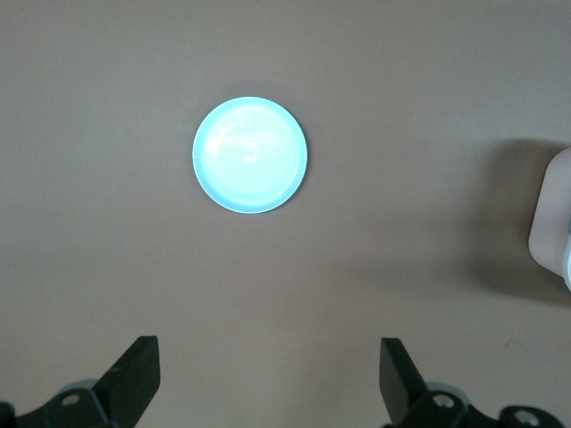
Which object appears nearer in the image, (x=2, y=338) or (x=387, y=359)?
(x=387, y=359)

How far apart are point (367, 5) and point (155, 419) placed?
2.637 feet

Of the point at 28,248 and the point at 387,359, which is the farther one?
the point at 28,248

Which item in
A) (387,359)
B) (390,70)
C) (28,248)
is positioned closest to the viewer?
(387,359)

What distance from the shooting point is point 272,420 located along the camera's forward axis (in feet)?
2.215

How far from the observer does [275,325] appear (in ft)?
2.141

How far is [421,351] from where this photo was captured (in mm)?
640

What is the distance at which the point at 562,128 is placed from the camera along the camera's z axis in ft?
1.895

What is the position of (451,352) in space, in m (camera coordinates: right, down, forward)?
(0.286, 0.240, 0.636)

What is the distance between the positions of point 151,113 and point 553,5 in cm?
64.5

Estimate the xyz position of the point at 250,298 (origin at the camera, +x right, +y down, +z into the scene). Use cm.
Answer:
(-6.0, 14.7, 65.0)

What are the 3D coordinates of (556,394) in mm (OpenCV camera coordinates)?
(468, 312, 631)

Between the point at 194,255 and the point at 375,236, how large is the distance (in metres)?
0.309

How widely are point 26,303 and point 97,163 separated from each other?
29.4 centimetres

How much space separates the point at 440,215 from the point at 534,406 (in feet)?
1.243

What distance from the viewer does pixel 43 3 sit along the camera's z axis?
2.015ft

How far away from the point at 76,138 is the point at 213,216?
0.267m

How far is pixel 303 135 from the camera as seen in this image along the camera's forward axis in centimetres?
60.9

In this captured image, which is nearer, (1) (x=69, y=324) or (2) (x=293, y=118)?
(2) (x=293, y=118)

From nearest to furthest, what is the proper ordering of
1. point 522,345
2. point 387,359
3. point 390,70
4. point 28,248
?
point 387,359 → point 390,70 → point 522,345 → point 28,248

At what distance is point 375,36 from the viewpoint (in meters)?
0.582

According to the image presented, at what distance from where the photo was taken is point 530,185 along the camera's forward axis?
592mm

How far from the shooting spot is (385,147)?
0.602 meters
